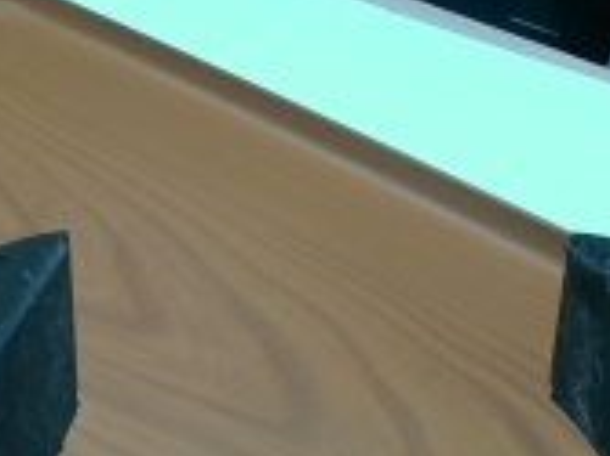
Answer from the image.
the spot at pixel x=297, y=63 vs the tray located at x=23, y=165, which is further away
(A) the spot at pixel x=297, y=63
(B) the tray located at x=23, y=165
A
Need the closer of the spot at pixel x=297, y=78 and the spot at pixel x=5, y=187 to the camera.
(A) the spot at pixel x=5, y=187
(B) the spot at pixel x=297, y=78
A
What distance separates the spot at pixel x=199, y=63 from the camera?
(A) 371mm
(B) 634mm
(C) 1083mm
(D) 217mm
A
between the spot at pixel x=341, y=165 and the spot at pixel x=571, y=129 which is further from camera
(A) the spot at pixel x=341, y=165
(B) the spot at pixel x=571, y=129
B
